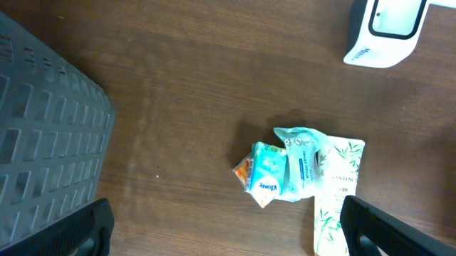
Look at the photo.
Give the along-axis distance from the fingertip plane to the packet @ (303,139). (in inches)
I'd say 9.5 inches.
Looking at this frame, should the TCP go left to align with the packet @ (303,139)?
no
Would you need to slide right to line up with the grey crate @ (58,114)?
no
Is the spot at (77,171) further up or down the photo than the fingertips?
In the photo, the spot at (77,171) appears further up.
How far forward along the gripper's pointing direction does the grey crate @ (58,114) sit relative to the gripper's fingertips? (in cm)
14.1 centimeters ahead.
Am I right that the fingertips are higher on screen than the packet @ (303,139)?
No.
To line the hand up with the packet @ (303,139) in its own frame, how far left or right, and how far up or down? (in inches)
Shift 4.5 inches right and 3.9 inches down.
